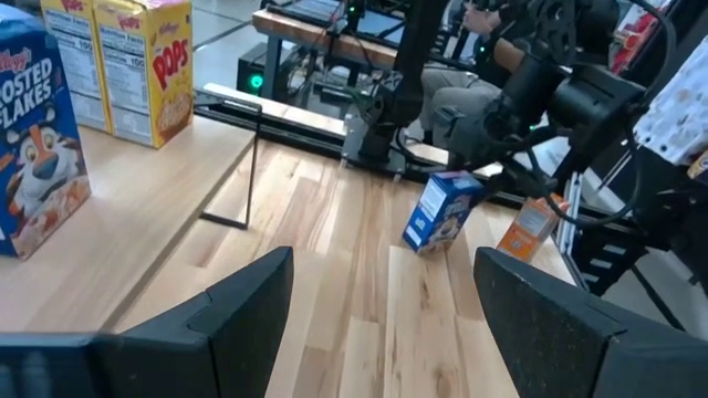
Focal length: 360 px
> need to line the fingers up with the blue cereal box seen at (42, 167), which way, left or right?
Left.
> Sideways, where's the carton seen at (144, 27) compared to the fingertips in mm?
Left 174 mm.
> As the gripper's camera sees it, which way, up or down, to aim at the carton seen at (144, 27)?
Up.
> How far ahead, along the approach direction, is the blue cereal box seen at (42, 167) from the gripper fingers in mm?
110 mm.
> In the gripper frame, how far must I translate up or down so I'm aligned with the blue cereal box seen at (42, 167) in mm?
Up 2 mm.
